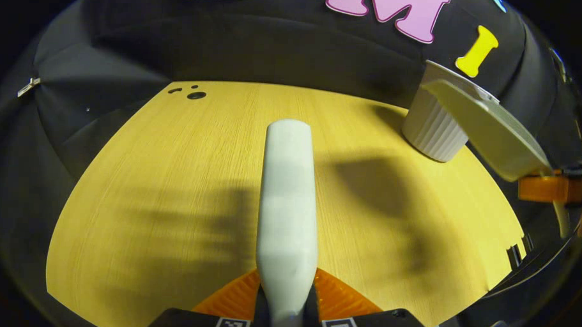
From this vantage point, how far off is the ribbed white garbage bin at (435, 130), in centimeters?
Depth: 40.8 cm.
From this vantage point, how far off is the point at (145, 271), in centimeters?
Depth: 16.6 cm.
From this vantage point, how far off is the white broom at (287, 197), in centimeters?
Depth: 11.7 cm.
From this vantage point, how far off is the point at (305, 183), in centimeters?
Depth: 12.5 cm.
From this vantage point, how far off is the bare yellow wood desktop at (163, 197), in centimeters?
Depth: 25.4 cm.
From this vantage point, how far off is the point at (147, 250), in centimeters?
Depth: 18.8 cm.
